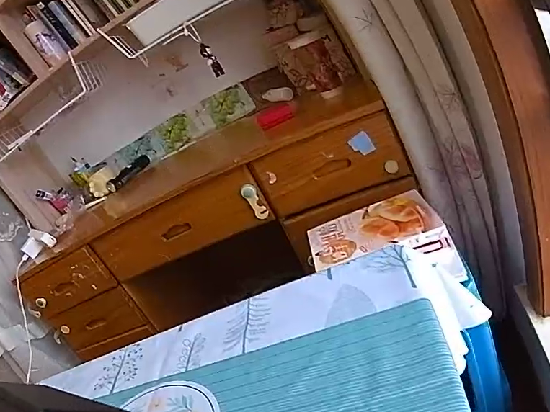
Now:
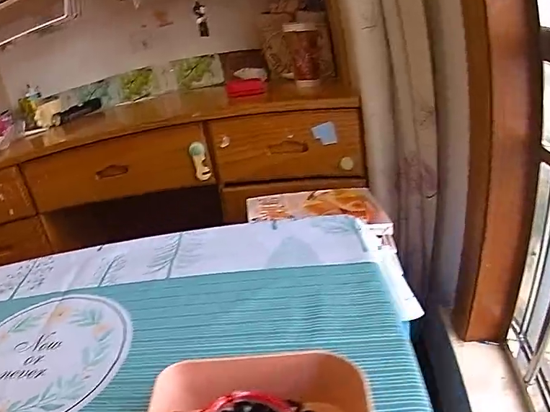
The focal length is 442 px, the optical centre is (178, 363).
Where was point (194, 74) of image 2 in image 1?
[225, 108]
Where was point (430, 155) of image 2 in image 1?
[466, 136]
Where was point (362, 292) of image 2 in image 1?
[413, 337]
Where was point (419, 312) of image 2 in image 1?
[486, 313]
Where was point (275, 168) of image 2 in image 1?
[325, 190]
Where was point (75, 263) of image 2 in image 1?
[161, 349]
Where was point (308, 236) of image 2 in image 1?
[360, 281]
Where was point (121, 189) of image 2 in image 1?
[190, 245]
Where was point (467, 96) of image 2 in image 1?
[479, 72]
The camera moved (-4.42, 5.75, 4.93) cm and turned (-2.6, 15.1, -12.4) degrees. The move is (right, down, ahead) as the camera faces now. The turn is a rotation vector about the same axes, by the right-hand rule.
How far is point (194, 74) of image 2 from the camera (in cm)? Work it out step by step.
Same point in image 1: (225, 108)
Lens distortion: too large to triangulate
Depth by eye ≈ 121.6 cm
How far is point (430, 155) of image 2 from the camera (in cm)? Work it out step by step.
Same point in image 1: (466, 136)
Lens distortion: too large to triangulate
Depth by eye ≈ 72.4 cm
